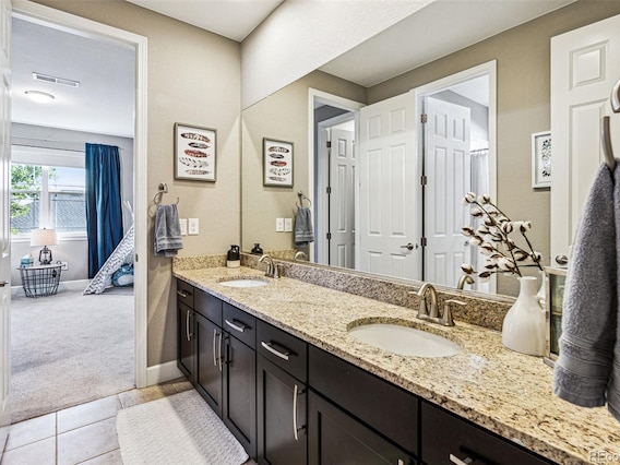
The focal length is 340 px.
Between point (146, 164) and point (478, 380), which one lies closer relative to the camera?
point (478, 380)

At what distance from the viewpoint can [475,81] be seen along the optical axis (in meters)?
1.37

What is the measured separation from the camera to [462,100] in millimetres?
1427

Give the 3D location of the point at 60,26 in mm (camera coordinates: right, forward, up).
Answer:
(-1583, 2186, 1306)

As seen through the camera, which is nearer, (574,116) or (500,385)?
(500,385)

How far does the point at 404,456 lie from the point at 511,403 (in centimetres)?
32

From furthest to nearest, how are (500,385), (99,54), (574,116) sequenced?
(99,54), (574,116), (500,385)

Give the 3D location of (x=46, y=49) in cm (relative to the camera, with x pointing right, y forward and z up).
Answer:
(-240, 313, 166)

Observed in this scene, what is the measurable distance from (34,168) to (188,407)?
5.76 m

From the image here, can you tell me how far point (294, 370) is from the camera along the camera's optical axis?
4.26 ft

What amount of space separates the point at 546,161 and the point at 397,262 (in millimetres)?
750

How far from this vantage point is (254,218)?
9.23 feet

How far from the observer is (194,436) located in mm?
1918

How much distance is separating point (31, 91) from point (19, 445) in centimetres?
406

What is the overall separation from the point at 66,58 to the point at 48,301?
3479 millimetres

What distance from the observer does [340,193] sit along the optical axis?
207 centimetres

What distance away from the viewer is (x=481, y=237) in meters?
1.22

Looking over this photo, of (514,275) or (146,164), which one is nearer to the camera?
(514,275)

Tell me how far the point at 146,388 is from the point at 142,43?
96.9 inches

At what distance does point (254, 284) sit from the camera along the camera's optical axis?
234 centimetres

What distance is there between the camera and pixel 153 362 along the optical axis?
2545 mm

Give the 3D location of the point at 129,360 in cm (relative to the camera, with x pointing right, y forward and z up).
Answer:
(-155, 295, -110)

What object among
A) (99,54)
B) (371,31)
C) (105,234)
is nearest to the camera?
(371,31)
